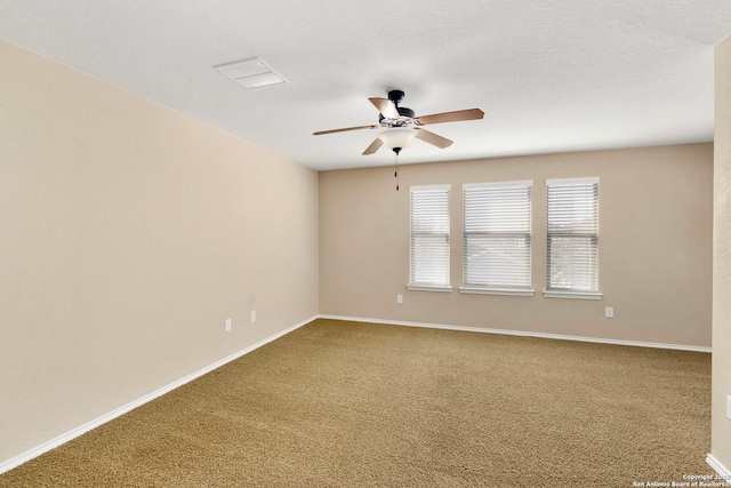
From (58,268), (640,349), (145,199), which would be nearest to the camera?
(58,268)

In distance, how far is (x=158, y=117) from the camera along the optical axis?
3.01 metres

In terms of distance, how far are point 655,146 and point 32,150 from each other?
597 cm

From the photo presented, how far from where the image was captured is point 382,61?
7.27 ft

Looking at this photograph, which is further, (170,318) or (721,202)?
(170,318)

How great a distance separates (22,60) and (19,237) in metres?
1.06

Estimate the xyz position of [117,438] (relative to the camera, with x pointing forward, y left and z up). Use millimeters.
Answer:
(2377, 1674, -1308)

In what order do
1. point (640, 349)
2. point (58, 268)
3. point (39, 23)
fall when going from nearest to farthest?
point (39, 23)
point (58, 268)
point (640, 349)

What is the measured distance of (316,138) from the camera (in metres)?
3.94

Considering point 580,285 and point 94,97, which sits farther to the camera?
point 580,285

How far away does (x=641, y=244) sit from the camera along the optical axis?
14.3ft

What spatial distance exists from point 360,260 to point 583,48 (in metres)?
4.06

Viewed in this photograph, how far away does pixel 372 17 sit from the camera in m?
1.79

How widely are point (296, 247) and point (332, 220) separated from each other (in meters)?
0.87

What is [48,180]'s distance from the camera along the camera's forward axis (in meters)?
2.26

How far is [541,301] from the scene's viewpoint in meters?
4.77

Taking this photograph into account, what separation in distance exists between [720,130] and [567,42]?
1.00 meters

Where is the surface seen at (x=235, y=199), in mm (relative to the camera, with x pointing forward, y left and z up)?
(3957, 1454, 500)

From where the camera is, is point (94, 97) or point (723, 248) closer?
point (723, 248)

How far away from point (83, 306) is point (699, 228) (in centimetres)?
616

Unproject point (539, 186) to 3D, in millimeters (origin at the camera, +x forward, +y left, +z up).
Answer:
(4742, -2341, 768)

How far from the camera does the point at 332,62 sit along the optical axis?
224cm

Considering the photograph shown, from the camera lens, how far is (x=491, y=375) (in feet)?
11.4
